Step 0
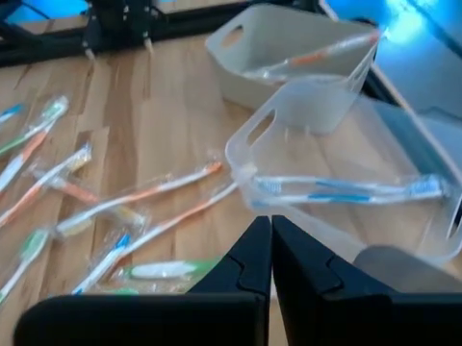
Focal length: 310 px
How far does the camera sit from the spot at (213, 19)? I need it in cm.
Around 59.2 centimeters

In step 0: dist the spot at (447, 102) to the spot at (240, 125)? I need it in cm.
Around 168.2 centimeters

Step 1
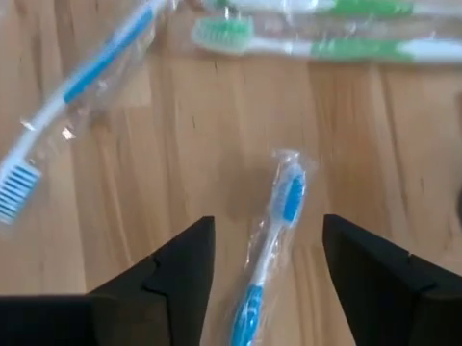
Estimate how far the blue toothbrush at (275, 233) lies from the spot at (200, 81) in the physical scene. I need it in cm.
Around 9.0 centimeters

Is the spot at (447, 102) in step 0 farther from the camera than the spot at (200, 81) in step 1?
Yes

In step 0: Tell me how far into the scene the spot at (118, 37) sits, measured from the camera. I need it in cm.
Around 56.8 centimeters

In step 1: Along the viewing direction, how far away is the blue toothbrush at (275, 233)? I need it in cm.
Around 16.2 centimeters

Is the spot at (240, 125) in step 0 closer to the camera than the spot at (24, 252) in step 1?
No

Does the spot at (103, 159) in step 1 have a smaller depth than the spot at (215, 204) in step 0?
Yes

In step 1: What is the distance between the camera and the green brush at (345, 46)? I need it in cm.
Around 17.2 centimeters

